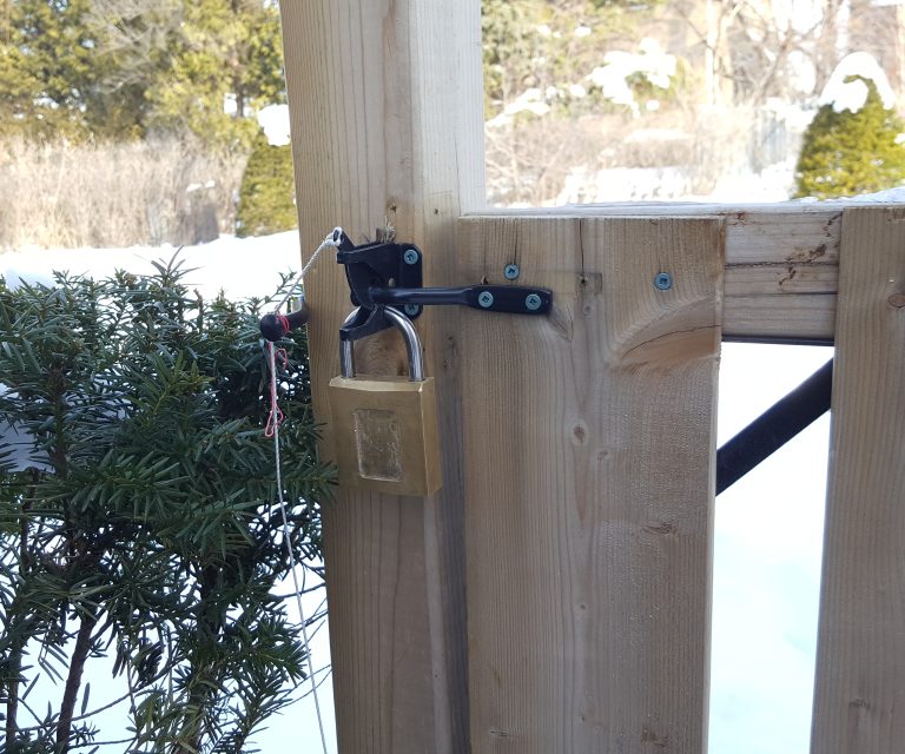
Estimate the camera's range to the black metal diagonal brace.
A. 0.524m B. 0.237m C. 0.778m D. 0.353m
C.
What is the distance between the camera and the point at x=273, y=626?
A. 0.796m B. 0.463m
A.
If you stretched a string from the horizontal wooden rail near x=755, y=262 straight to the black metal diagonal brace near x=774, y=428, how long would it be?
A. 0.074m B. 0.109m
B.
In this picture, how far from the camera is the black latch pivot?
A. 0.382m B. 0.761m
B.
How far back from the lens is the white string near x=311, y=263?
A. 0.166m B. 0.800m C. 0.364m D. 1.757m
B.
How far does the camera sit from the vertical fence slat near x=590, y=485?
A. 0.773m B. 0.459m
A.
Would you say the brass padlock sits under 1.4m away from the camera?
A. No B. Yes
B.
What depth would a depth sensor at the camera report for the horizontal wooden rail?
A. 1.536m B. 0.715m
B.
